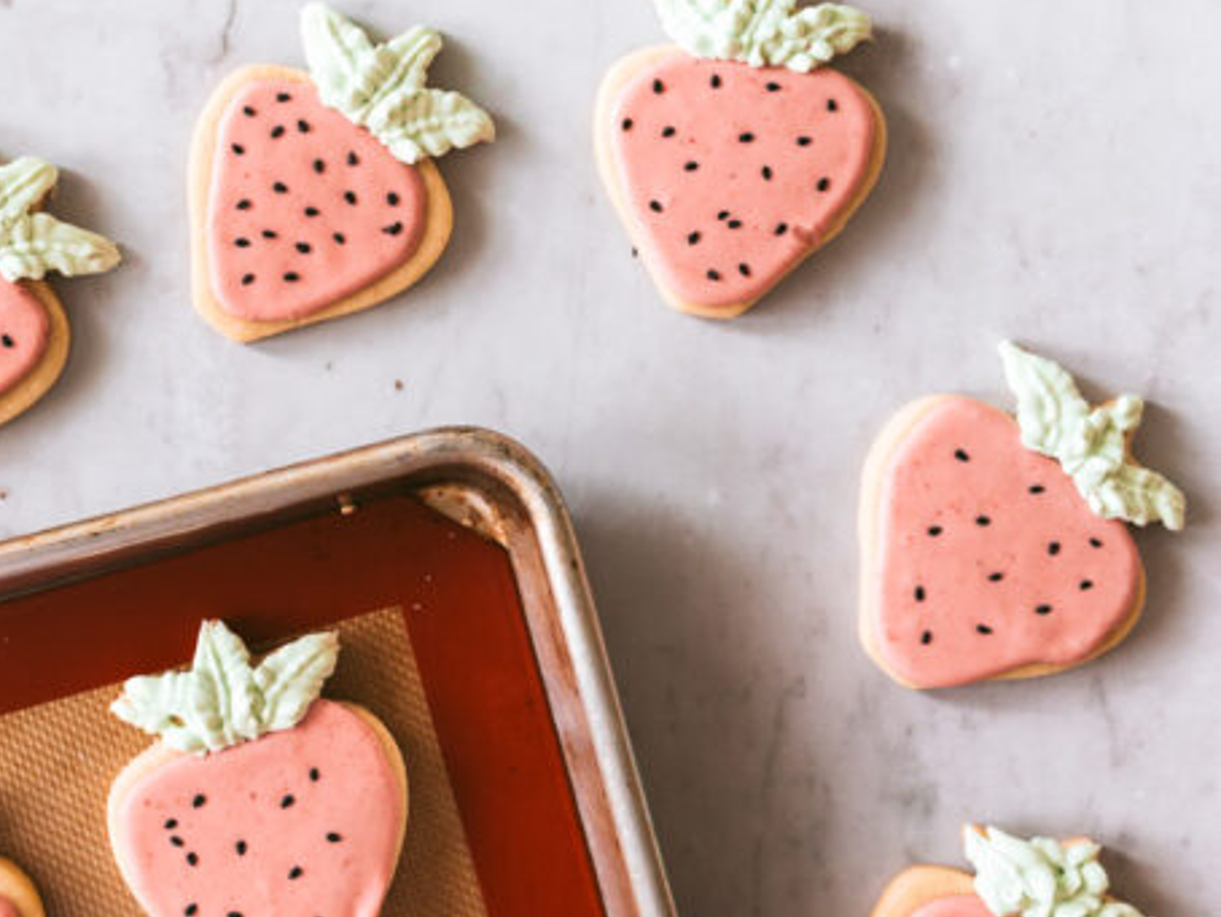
* **estimated depth of the pink icing at (991, 555) (millimeters):** 680
* **width of the pink icing at (991, 555) in scene (millimeters):** 49
